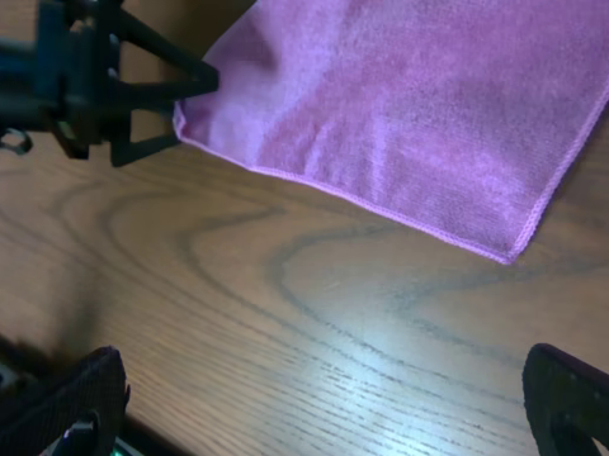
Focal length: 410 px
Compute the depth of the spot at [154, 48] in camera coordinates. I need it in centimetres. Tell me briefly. Looks like 25.0cm.
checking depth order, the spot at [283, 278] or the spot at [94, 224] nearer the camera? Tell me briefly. It's the spot at [283, 278].
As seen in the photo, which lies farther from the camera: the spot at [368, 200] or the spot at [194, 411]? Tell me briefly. It would be the spot at [194, 411].
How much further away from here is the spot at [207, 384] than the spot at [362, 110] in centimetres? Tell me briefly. 5.6cm.
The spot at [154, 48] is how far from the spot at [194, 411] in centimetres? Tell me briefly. Around 26.4cm.
